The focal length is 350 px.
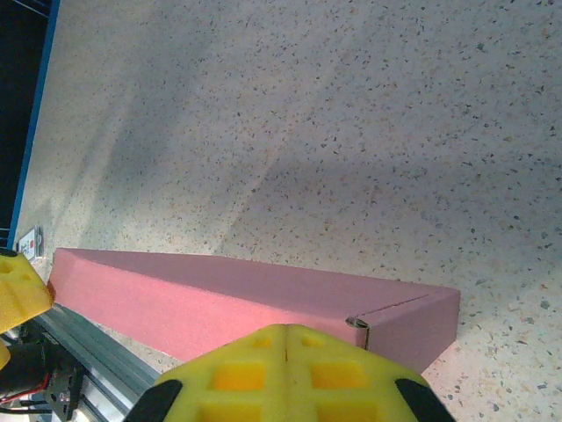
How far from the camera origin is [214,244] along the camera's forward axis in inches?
12.09

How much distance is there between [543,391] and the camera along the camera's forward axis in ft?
0.532

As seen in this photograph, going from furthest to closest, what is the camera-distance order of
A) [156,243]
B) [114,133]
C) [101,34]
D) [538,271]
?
[101,34]
[114,133]
[156,243]
[538,271]

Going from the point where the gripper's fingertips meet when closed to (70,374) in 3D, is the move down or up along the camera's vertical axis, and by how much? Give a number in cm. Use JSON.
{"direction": "down", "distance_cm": 16.2}

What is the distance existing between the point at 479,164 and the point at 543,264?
60mm

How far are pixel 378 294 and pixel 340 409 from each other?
8.6 centimetres

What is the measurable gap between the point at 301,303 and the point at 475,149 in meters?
0.147

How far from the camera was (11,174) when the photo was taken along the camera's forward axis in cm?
67.4

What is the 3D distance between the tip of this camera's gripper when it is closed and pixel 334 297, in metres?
0.035

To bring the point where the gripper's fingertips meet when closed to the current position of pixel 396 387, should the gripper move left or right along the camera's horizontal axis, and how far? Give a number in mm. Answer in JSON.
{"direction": "right", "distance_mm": 19}

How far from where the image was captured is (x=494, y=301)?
178mm

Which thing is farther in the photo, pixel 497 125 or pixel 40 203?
pixel 40 203

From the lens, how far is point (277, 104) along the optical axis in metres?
0.282

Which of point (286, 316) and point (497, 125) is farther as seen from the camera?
point (497, 125)

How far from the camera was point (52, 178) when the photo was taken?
0.550 m

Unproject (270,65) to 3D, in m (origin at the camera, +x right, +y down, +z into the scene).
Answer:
(-0.010, -0.127, 0.293)

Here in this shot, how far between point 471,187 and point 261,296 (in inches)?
5.56

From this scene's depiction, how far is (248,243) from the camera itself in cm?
28.3

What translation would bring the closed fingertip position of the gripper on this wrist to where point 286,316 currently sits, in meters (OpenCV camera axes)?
(0.000, -0.005, 0.006)

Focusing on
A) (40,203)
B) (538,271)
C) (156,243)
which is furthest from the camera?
(40,203)

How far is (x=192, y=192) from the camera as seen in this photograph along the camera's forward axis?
0.333m

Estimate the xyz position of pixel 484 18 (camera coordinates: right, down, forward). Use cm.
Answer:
(11.7, -11.3, 19.6)

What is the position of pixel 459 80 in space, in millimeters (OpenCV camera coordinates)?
(104, -79, 200)

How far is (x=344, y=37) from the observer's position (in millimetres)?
251

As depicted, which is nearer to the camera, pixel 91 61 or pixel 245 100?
pixel 245 100

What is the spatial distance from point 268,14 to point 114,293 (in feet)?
0.866

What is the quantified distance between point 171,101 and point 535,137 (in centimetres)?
33.1
